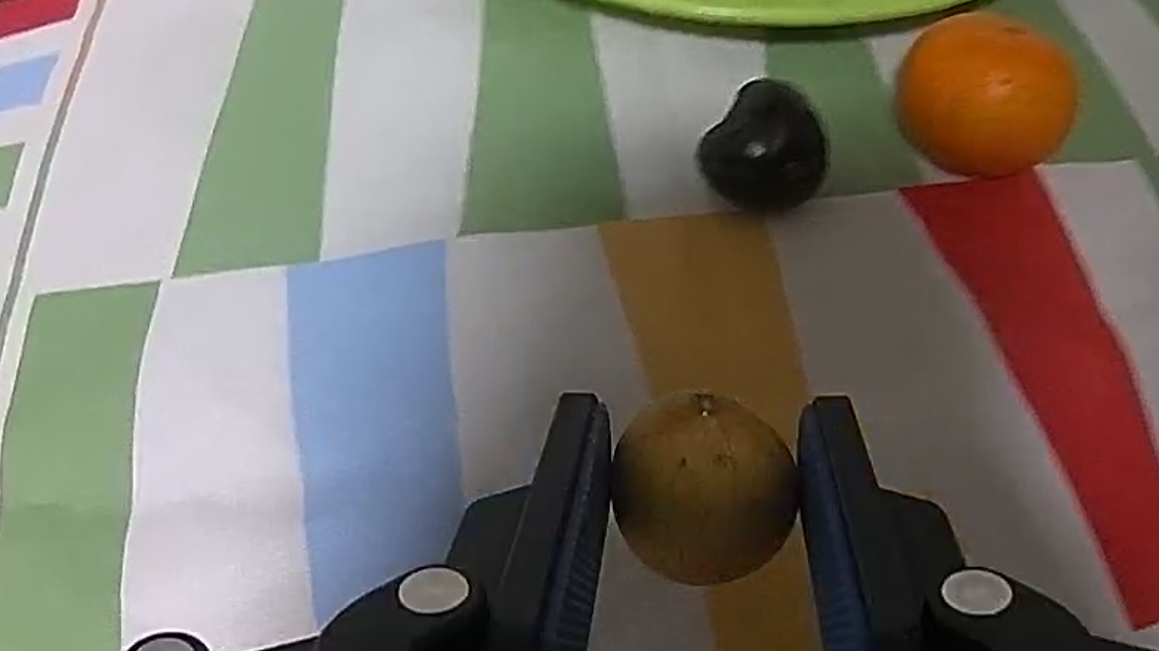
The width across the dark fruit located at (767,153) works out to 2.5 cm.
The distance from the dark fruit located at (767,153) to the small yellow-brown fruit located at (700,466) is 9.1 cm.
